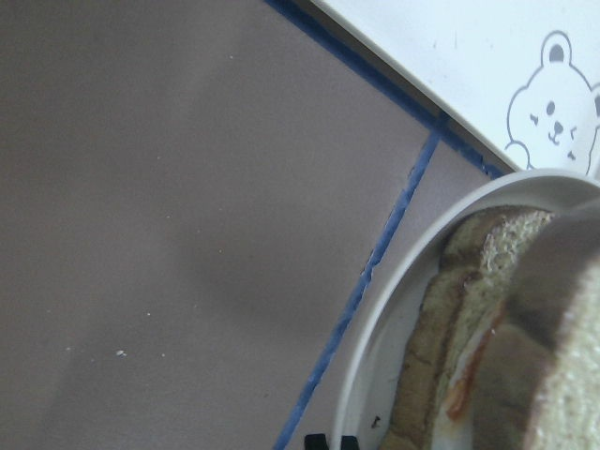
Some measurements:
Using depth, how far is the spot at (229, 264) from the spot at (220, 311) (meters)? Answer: 0.028
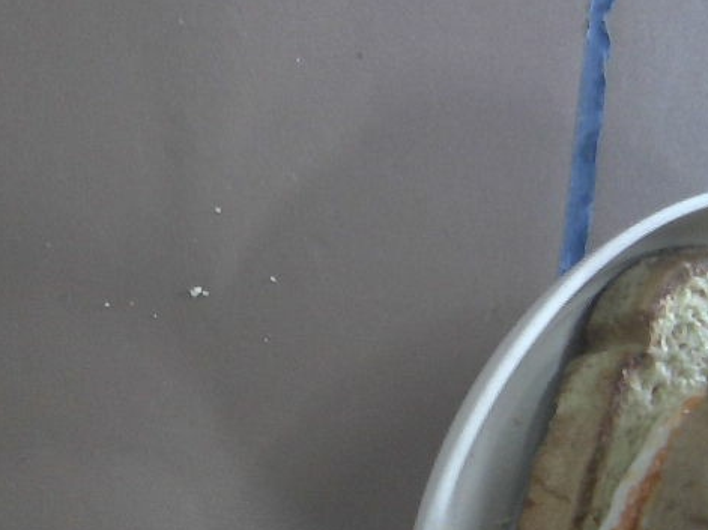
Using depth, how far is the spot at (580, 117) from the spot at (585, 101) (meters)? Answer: 0.006
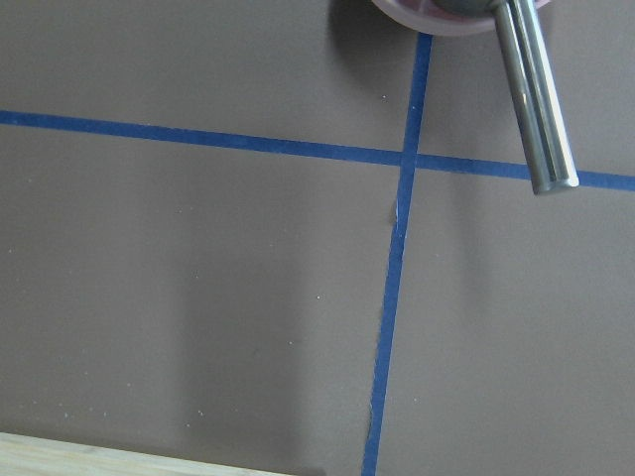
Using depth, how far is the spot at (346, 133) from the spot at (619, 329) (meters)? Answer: 0.233
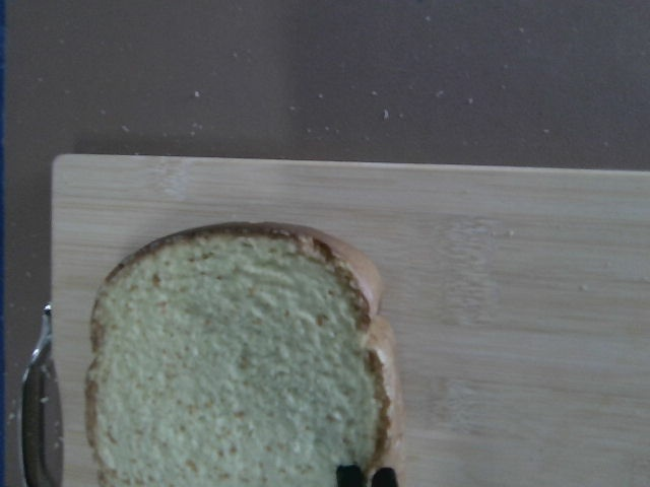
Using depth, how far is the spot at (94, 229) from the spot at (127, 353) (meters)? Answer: 0.056
